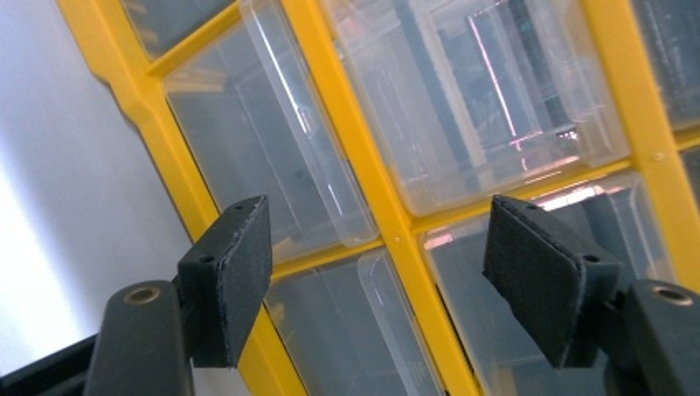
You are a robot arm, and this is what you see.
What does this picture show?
A black two-fingered gripper is held over a yellow frame holding clear plastic bins.
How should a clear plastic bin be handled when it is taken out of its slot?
Gently, keeping it level
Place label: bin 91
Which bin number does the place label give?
Bin 91
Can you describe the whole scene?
A yellow frame divided into compartments runs diagonally across the view, with clear plastic bins or drawers in it. Two dark gripper fingers reach in from the lower left and lower right. A smooth, pale grey surface with a bright glare fills the left side.
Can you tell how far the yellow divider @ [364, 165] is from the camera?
~15.2 centimeters
